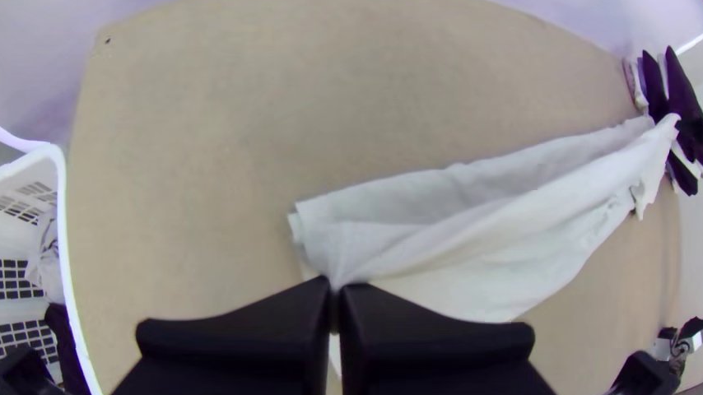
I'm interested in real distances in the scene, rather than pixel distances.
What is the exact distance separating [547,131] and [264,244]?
1.020ft

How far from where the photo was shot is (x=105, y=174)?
0.173 m

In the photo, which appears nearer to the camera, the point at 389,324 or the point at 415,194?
the point at 389,324

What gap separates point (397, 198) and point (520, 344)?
15.2 centimetres

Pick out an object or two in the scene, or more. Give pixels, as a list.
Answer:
- white basket (61, 251)

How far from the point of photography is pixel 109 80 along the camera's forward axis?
185 mm

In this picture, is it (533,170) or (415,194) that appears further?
(533,170)

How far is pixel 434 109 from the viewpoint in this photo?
23.3cm

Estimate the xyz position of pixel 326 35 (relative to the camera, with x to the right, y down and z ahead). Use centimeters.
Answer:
(-2.1, -14.7, 22.8)

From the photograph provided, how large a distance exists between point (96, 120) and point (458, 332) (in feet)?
1.000

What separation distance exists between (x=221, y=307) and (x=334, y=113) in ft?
0.552

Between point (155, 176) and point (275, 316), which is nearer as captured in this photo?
point (275, 316)

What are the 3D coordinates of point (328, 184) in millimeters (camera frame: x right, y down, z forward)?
(-17, -9, 205)

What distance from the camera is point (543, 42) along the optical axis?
29.6cm

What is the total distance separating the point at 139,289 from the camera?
0.165 m

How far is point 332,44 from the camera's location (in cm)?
22.7

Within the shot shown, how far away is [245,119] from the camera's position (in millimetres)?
202

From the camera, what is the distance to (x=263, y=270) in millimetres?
187
